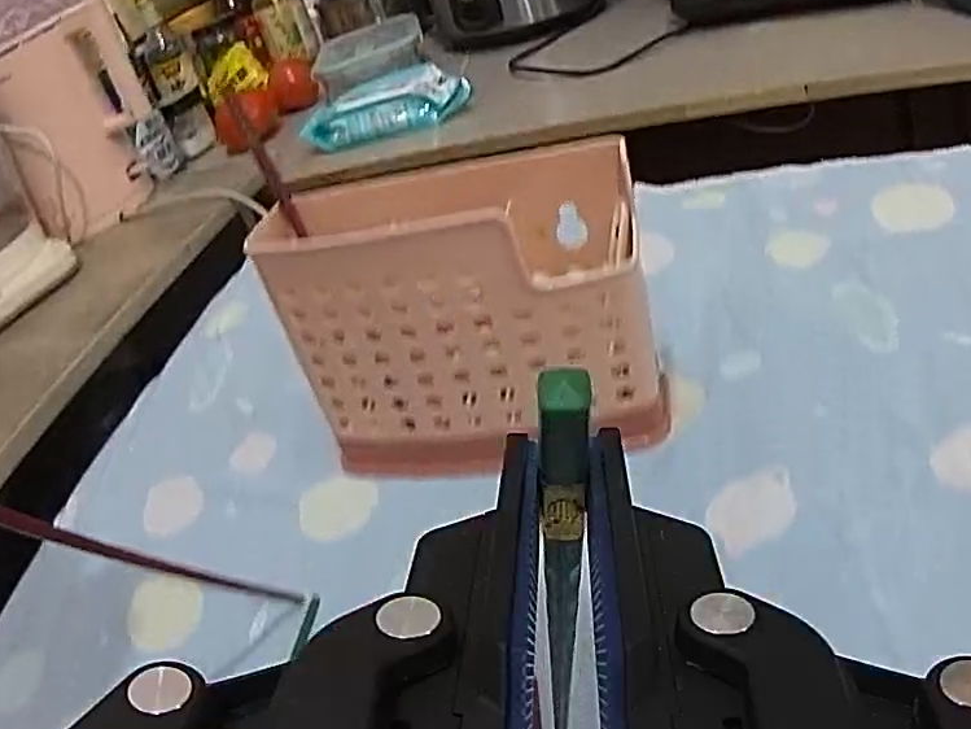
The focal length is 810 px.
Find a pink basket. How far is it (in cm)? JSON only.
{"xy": [425, 305], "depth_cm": 37.0}
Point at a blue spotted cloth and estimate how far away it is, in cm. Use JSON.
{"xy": [936, 440], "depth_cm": 35.0}
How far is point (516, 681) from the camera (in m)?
0.069
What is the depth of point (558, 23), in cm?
105.0
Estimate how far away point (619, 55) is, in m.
0.903
